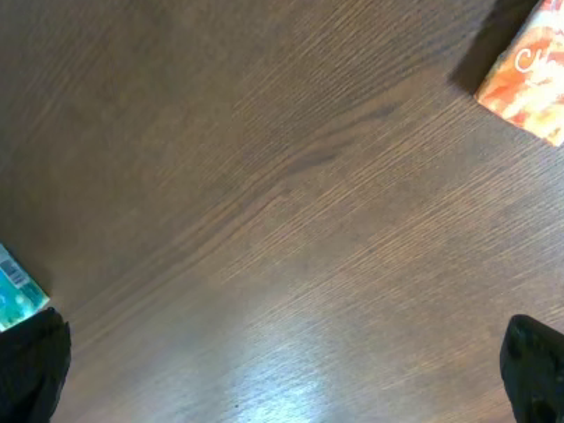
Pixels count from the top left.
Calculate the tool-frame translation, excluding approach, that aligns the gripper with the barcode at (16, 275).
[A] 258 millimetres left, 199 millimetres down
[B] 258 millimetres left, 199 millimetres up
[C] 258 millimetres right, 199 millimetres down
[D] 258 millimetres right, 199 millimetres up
A
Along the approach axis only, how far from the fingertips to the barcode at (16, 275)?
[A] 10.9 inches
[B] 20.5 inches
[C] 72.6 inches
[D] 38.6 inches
A
